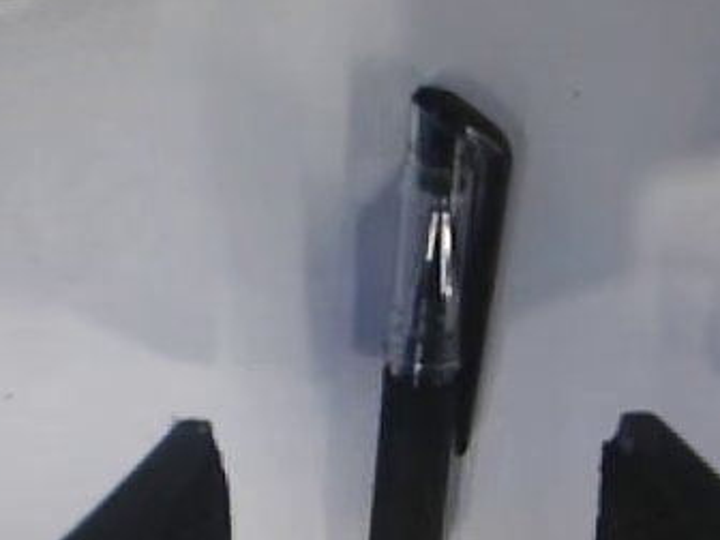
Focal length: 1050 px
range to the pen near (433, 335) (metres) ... 0.137
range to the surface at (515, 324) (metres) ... 0.142
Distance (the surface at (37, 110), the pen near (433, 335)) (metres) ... 0.059
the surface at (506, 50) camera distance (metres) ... 0.128
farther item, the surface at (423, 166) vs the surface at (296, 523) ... surface at (296, 523)
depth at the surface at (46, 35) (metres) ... 0.135
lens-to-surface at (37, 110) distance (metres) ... 0.139
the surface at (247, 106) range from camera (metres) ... 0.135
